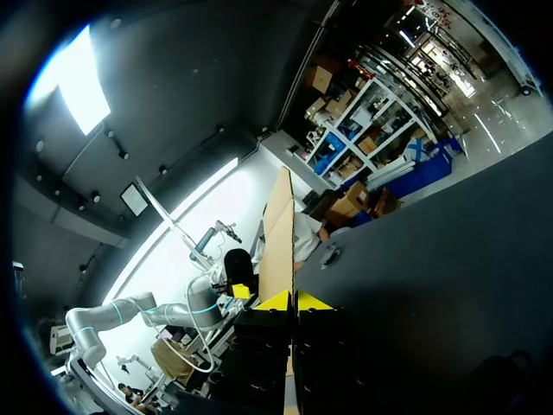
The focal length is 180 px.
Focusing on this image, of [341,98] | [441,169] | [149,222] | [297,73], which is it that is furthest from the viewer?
[149,222]

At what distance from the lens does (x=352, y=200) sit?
6.415ft

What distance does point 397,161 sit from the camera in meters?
1.923

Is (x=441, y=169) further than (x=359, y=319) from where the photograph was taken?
Yes

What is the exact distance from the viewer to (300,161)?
3.784 m

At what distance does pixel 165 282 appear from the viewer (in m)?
2.638

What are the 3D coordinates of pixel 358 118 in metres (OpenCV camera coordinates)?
(0.964, -1.469, 2.150)

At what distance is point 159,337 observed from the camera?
1.879 metres

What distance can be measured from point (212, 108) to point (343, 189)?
8.283 feet

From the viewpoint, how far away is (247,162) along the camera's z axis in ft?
12.170

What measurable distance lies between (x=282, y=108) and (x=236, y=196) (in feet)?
6.884

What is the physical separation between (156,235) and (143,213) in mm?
584

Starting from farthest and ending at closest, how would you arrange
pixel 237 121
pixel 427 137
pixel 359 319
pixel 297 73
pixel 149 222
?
pixel 237 121
pixel 149 222
pixel 297 73
pixel 427 137
pixel 359 319

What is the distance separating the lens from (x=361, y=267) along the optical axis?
0.420 metres

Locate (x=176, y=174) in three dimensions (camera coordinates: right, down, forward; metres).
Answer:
(-2.215, -0.927, 2.968)

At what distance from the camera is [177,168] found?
298.9 cm

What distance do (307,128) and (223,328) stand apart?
3814 millimetres

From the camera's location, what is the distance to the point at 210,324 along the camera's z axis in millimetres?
428

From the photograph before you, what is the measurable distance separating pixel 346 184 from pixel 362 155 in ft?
2.446

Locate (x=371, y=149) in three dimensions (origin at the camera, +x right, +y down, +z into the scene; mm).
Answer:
(1222, -1094, 2400)

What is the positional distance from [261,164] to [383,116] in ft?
8.643

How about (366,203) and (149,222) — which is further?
(149,222)

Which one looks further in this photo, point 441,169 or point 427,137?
point 427,137
